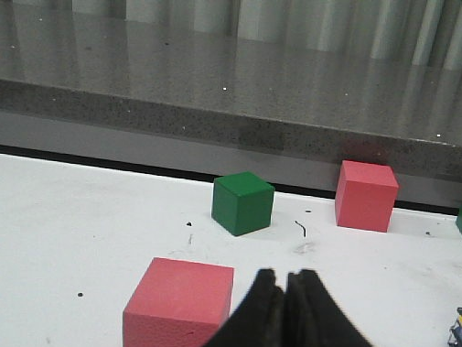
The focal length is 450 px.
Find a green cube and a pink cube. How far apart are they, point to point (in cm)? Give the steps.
Green cube: pixel (242, 204), depth ≈ 46.1 cm
Pink cube: pixel (177, 316), depth ≈ 27.2 cm
Offset in the image plane ≈ 6.8 cm
Depth offset = 46.1 − 27.2 = 18.9 cm
Distance = √(offset in the image plane² + depth offset²) = √(6.8² + 18.9²) = 20.1 cm
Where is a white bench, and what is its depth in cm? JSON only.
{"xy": [72, 221], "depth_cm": 46.0}
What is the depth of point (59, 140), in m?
0.574
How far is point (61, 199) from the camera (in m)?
0.495
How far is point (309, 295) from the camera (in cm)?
10.4
